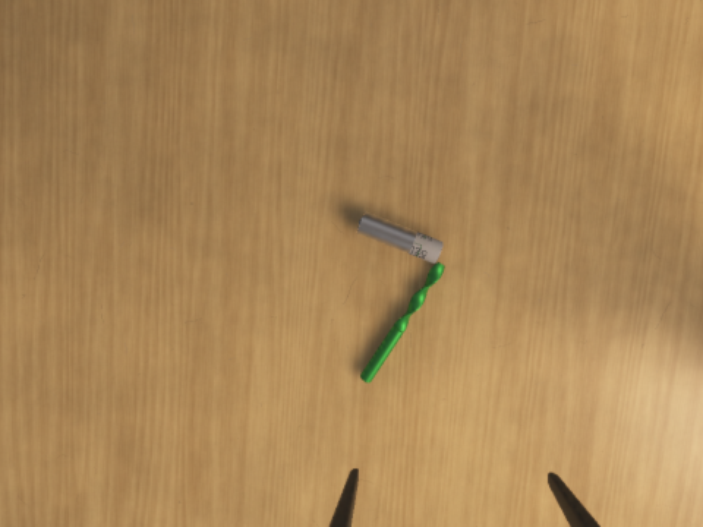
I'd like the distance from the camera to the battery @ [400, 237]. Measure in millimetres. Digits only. 316
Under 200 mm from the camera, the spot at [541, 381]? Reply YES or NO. NO
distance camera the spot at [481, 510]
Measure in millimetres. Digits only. 348
